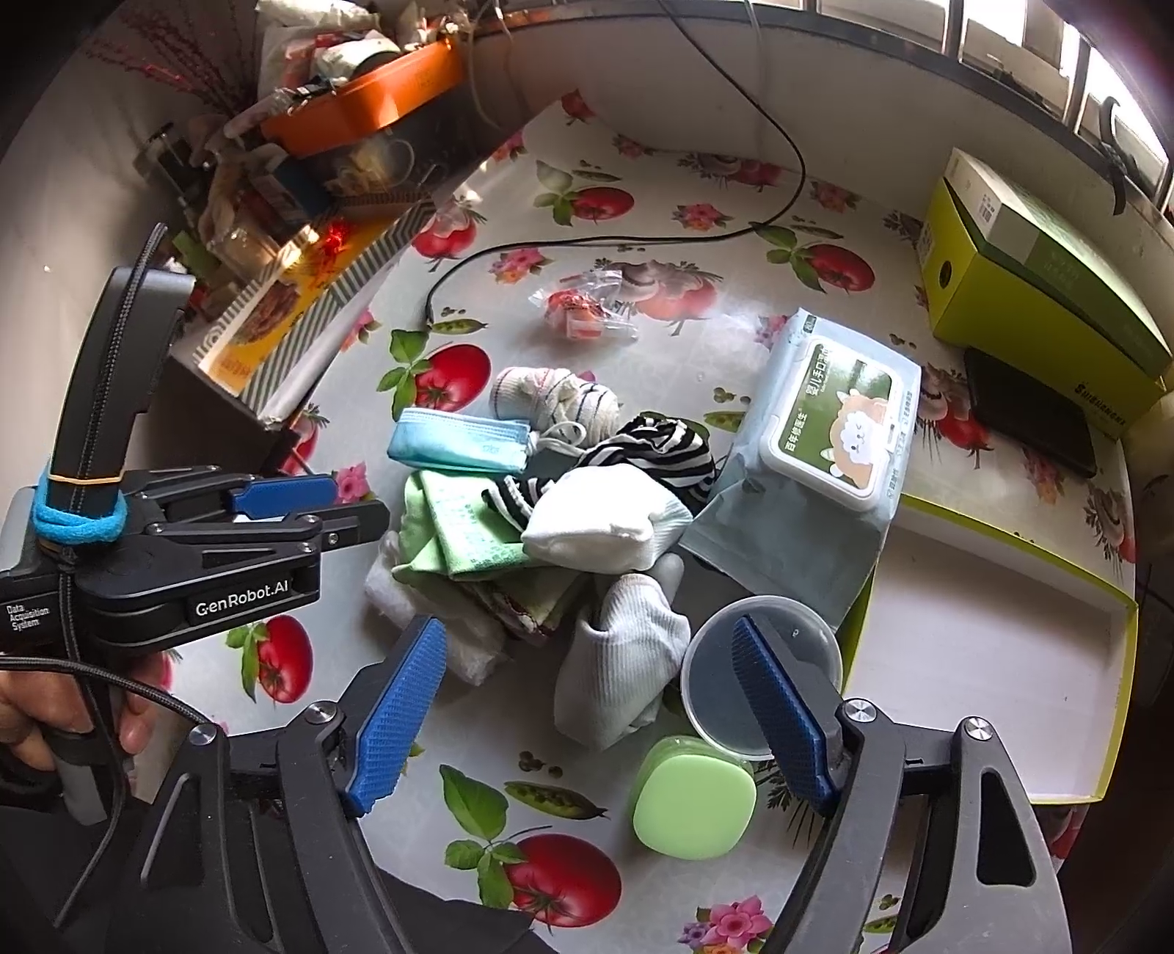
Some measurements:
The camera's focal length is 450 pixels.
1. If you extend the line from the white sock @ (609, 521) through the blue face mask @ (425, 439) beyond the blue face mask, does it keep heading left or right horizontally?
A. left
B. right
A. left
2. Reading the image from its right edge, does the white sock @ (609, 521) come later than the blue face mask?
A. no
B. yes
A. no
